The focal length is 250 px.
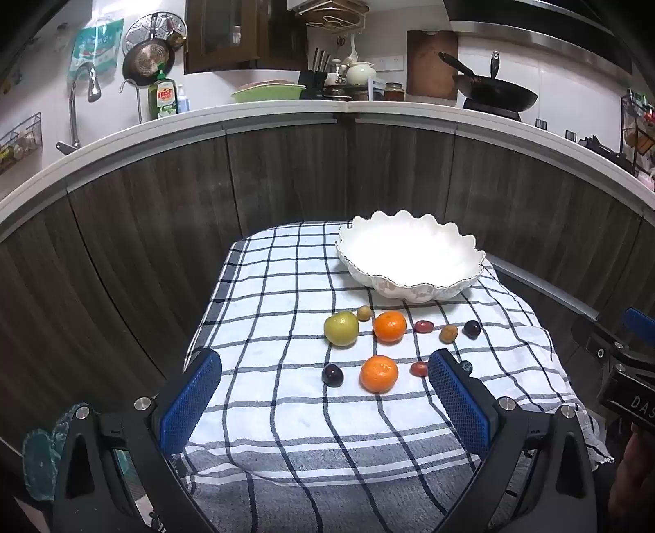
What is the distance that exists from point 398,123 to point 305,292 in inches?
22.97

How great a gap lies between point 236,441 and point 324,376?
0.426 feet

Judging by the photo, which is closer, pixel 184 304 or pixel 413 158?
pixel 184 304

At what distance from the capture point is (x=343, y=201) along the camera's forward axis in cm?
92.2

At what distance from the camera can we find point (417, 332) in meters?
0.35

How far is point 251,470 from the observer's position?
0.20 m

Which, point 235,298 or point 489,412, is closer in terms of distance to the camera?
point 489,412

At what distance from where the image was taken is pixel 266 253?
1.799 feet

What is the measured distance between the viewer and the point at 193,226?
0.55 m

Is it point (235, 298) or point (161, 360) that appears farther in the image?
point (161, 360)

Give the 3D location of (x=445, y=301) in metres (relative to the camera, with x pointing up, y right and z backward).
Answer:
(-0.041, 0.213, -0.403)

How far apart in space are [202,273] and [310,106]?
563mm

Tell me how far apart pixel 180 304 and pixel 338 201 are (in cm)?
64.1

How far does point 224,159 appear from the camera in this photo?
53.1 centimetres

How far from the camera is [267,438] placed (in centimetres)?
22.9

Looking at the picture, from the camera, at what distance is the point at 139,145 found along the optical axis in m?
0.36

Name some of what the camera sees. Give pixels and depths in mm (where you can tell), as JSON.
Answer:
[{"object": "checked cloth", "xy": [286, 410], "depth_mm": 261}, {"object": "wall", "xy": [153, 7]}]

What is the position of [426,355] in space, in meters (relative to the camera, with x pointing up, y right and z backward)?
(-0.106, 0.142, -0.315)
